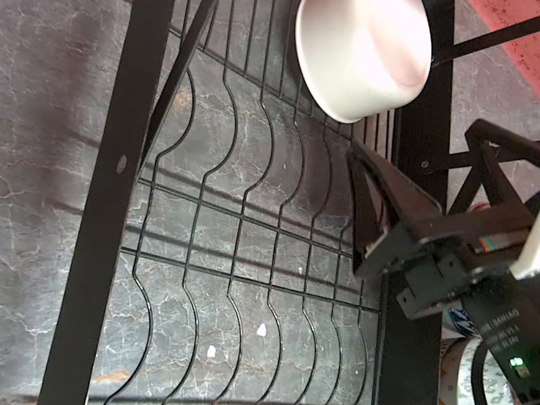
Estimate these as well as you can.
[request] Could you estimate how far the spot at [110, 83] is from the camera, in m? Format: JSON
[reply] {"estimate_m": 0.235}
[request] Estimate depth: the spot at [228, 228]. Use m. Format: JSON
[reply] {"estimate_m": 0.295}
[request] Give me the depth of the spot at [132, 386]. Use m. Format: JSON
[reply] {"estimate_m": 0.234}
